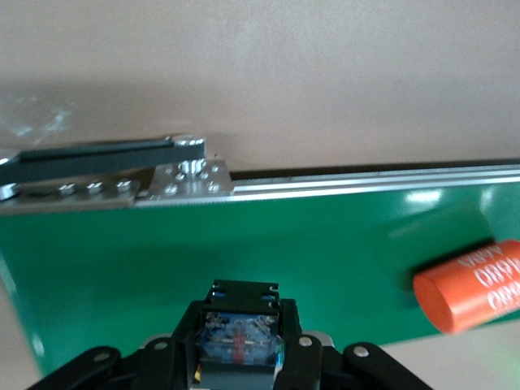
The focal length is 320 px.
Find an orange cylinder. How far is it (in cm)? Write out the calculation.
Pixel: (470, 290)
Edge pixels: (462, 256), (487, 320)
Size in the image = √((487 - 462)² + (320 - 256)²) = 69 px
Real size ≈ 4.9 cm
Distance from the camera = focal length · real size / size in the image = 320 · 4.9 / 69 = 22.7 cm
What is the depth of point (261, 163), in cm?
25.5
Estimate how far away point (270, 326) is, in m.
0.130
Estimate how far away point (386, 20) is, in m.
0.230
